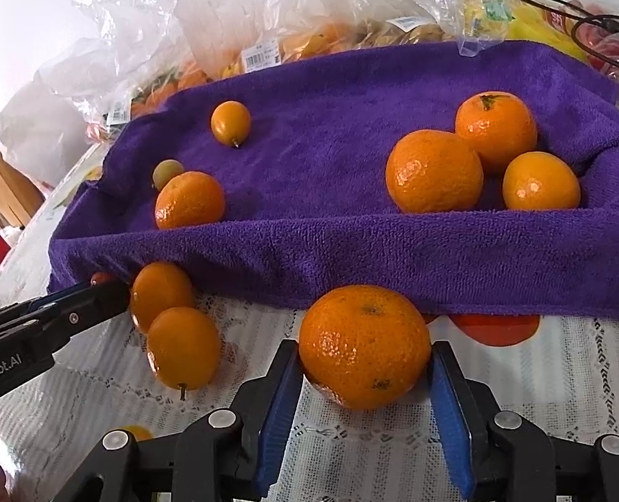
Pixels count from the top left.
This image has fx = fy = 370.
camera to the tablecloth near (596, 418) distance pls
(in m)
It's roughly 0.08 m from the lens.
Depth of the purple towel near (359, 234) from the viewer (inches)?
Roughly 5 in from the viewpoint.
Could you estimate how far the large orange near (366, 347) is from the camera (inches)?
It's 4 in away.
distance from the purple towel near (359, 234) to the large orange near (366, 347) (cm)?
Just about 4 cm.
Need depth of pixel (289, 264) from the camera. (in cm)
Roughly 14 cm.
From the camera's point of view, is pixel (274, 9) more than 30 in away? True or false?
false
